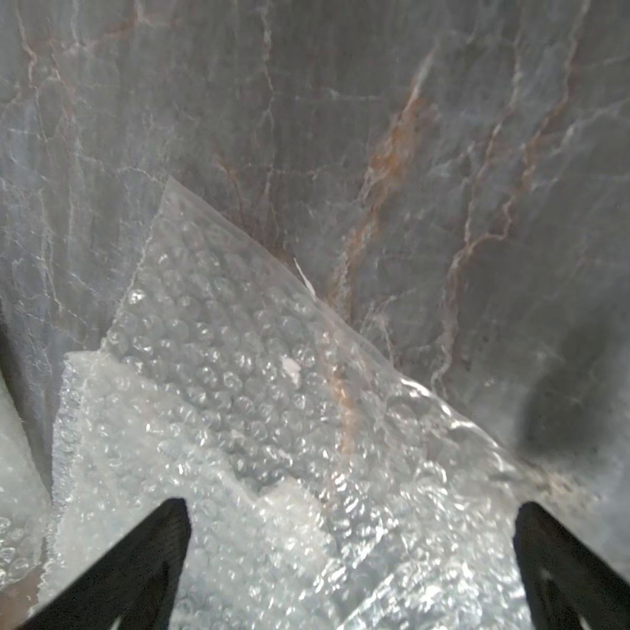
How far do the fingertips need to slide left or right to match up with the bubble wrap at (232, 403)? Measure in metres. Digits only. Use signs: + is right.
-0.055
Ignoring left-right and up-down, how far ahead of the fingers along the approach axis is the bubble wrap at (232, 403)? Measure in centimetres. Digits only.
5.6
